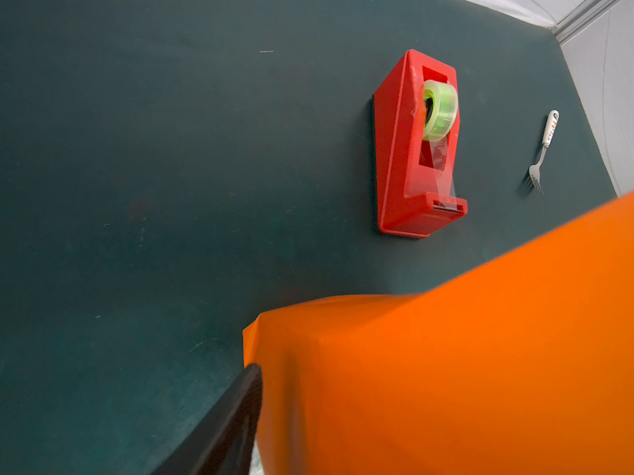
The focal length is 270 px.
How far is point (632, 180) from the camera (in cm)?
49.2
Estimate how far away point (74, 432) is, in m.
0.151
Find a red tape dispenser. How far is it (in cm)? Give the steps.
Position in the image: (415, 96)
Opposite edges: (375, 145), (456, 142)
Size in the image = √((456 - 375)² + (145 - 142)²) = 81 px
True size ≈ 7.6 cm
Distance from the camera = focal length × true size / size in the image = 270 × 7.6 / 81 = 25.3 cm
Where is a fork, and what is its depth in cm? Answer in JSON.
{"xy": [553, 116], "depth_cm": 44.4}
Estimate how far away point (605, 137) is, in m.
0.517
